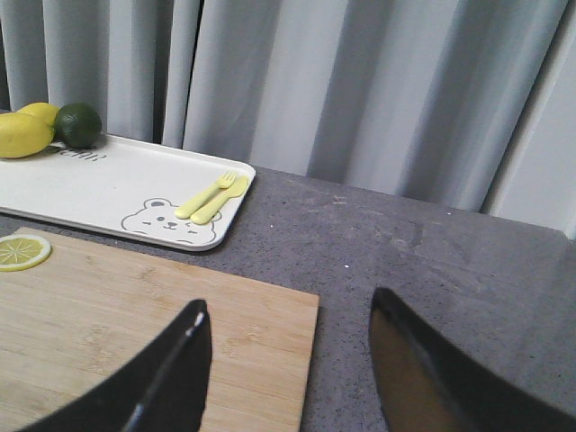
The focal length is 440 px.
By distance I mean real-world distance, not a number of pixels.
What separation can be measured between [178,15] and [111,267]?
430 mm

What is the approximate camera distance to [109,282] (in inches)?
16.51

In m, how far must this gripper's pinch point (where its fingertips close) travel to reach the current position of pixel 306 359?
0.28

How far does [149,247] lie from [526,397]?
1.551 ft

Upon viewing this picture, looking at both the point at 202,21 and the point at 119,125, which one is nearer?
the point at 202,21

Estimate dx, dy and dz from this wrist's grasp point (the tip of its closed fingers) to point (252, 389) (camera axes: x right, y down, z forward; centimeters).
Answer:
(-2.8, 10.8, 22.3)

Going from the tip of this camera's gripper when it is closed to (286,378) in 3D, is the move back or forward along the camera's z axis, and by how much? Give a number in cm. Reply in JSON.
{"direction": "forward", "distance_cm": 23.7}

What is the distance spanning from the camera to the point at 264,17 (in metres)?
0.71

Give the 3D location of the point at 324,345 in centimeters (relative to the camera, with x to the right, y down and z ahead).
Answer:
(3.7, 13.0, 41.4)

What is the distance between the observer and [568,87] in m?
0.64

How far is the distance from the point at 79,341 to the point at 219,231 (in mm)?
222

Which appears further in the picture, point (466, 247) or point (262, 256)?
point (466, 247)

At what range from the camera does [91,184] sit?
60.1 centimetres

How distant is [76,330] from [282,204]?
0.35 metres

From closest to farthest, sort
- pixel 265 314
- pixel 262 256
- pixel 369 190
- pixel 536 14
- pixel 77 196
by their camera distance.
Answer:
1. pixel 265 314
2. pixel 262 256
3. pixel 77 196
4. pixel 536 14
5. pixel 369 190

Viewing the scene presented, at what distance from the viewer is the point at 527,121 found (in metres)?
0.68

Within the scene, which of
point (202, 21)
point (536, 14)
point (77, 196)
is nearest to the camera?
point (77, 196)

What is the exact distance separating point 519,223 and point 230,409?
0.60 metres

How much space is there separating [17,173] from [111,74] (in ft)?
0.83

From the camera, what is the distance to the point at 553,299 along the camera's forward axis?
21.53 inches

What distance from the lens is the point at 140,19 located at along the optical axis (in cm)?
69.9

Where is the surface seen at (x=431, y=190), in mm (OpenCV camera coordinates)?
(254, -26, 772)

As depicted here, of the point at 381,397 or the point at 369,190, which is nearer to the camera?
the point at 381,397

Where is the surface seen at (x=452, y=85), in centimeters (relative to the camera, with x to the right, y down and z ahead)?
(26.0, -18.8, 69.5)

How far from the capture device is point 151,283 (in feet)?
1.40

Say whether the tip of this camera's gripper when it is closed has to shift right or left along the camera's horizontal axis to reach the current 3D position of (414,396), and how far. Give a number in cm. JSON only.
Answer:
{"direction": "right", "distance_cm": 2.0}

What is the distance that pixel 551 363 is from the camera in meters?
0.45
